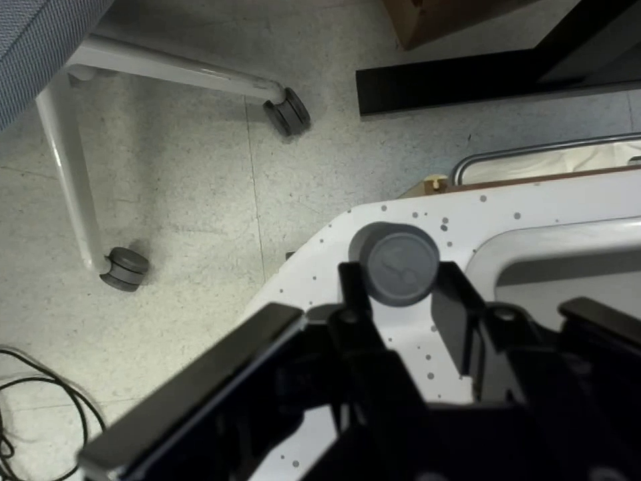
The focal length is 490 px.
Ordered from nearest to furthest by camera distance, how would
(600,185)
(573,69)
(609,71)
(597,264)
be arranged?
(600,185) < (597,264) < (573,69) < (609,71)

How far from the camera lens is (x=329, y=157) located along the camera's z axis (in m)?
0.805

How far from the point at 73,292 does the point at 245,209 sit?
0.331 meters

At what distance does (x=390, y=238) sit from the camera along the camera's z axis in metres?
0.166

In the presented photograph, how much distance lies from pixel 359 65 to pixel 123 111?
40.4 centimetres

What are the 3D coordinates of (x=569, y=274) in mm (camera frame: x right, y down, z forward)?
(149, 21, 293)

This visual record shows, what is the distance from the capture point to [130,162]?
32.73 inches

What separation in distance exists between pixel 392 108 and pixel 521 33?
0.242 metres

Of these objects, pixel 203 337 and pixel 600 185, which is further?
pixel 203 337

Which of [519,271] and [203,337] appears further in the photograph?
[203,337]

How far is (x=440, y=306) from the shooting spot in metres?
0.165

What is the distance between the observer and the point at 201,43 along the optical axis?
0.817m

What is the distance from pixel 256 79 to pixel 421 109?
0.885ft

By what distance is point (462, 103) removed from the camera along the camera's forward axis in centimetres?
77.6

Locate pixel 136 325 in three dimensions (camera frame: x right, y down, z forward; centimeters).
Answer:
(-31.2, 14.5, 83.3)

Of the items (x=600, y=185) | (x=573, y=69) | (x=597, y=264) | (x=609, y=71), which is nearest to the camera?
(x=600, y=185)

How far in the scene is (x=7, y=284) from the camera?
2.786 ft

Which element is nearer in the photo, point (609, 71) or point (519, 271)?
point (519, 271)

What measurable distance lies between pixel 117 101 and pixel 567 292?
778 mm

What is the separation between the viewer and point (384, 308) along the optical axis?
0.767 ft

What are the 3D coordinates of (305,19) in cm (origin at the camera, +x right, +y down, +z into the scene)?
(-2.5, -36.4, 80.5)

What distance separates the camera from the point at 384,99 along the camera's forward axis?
0.776 metres

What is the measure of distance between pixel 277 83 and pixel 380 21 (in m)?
0.210
